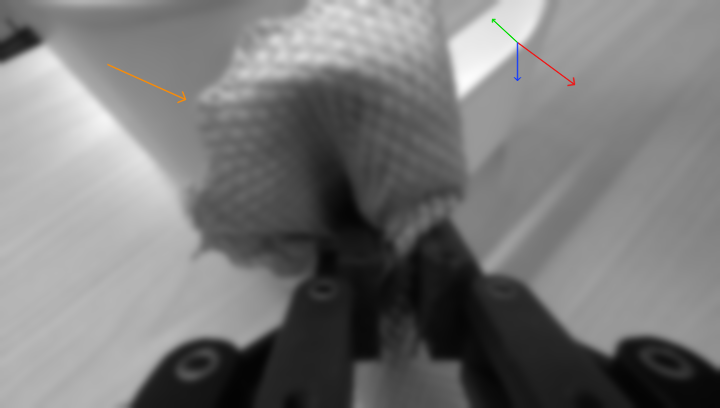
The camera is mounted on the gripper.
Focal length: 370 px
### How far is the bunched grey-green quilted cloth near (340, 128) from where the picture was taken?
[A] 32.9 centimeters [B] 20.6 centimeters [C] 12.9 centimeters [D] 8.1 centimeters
D

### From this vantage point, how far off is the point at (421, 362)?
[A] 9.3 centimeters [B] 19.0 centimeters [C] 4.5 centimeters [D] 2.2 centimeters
A

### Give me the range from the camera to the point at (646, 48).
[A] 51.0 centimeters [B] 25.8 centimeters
B

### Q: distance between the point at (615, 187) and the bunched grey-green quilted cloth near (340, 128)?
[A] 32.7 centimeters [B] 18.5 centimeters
B

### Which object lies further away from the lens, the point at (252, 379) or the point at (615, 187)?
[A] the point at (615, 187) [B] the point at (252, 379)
A

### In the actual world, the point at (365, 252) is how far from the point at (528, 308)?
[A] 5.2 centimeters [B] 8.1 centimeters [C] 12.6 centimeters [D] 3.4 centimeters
D

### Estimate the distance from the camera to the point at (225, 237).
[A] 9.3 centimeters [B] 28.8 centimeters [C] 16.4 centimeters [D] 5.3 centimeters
A

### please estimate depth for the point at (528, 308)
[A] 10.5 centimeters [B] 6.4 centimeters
B

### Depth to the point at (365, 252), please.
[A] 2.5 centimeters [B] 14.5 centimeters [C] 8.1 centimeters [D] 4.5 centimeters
C

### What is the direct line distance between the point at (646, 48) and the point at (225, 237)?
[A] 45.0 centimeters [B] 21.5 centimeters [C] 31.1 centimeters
C

